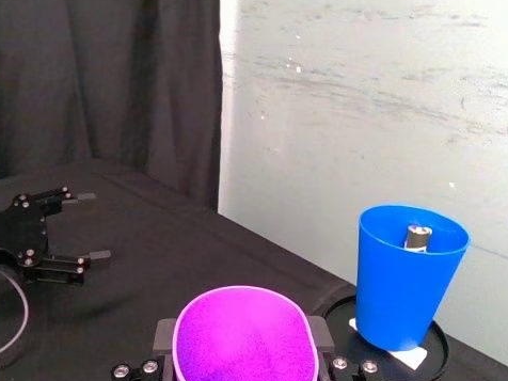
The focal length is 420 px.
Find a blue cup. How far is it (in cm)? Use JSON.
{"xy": [403, 283], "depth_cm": 24.3}
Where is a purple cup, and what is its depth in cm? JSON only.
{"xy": [244, 352], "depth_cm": 16.7}
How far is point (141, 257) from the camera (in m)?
0.55
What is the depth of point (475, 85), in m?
0.59
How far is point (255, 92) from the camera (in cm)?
91.4
